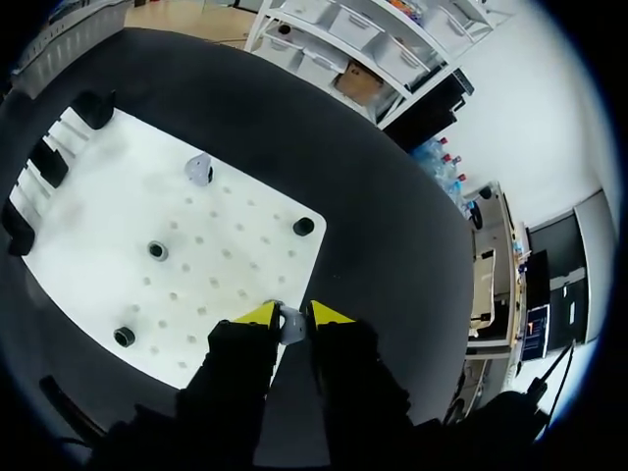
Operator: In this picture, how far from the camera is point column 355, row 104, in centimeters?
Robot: That's 136.2 cm.
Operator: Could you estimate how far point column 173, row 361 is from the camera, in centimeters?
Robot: I'd estimate 8.9 cm.
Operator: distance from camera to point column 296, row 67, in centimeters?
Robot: Looks like 115.2 cm.
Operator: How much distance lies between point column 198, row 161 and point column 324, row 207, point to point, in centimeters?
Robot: I get 11.2 cm.
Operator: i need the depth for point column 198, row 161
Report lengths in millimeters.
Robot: Approximately 99 mm.
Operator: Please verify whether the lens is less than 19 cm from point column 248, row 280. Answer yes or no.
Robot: yes
